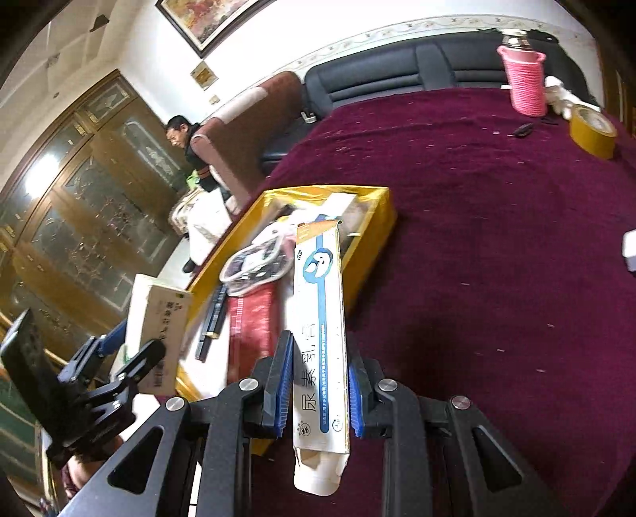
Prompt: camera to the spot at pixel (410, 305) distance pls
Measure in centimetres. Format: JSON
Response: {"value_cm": 21.4}

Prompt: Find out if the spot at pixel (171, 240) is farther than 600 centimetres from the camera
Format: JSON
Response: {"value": false}

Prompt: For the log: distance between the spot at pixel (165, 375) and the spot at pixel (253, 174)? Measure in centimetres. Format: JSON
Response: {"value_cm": 144.1}

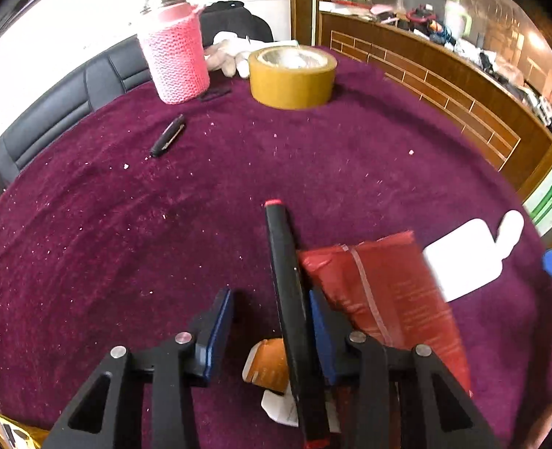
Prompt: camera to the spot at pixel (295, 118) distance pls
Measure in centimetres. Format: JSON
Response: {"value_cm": 22.2}

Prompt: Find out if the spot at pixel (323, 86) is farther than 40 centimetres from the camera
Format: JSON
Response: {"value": false}

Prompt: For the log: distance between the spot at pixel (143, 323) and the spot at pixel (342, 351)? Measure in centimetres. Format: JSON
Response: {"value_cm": 12.0}

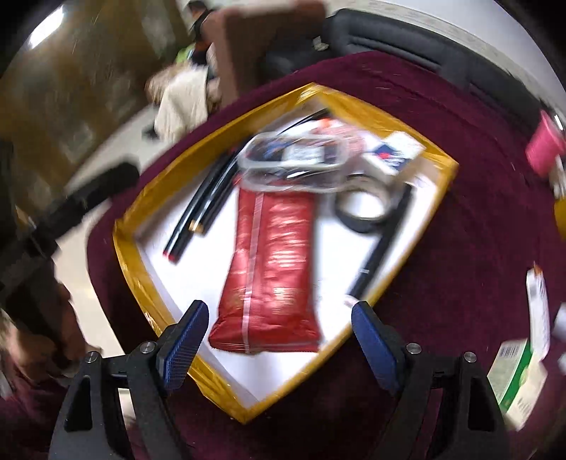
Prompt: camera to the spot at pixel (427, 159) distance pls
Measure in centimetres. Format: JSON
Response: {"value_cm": 19.2}

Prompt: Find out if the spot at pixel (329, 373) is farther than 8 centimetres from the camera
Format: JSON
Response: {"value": true}

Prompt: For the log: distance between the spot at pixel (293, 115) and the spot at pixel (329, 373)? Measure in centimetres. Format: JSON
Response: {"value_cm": 31.1}

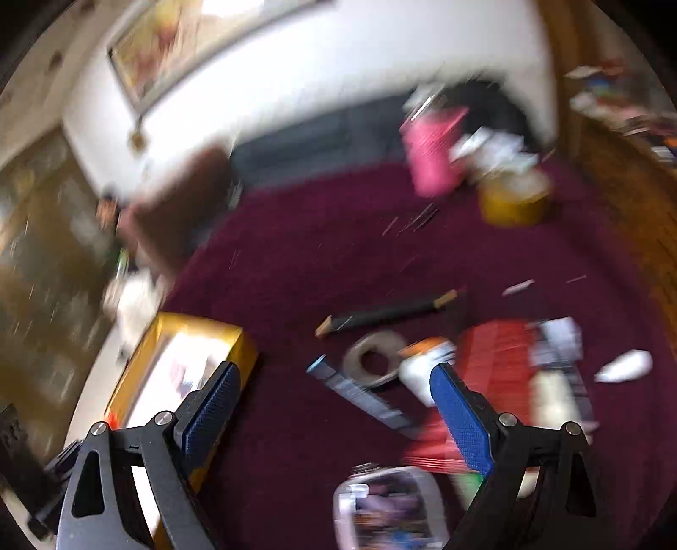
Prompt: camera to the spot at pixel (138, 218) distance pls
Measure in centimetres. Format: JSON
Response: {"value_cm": 106.1}

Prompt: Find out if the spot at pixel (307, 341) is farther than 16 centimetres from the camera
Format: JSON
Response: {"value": true}

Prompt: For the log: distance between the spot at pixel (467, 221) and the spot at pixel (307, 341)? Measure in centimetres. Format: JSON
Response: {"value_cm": 30.0}

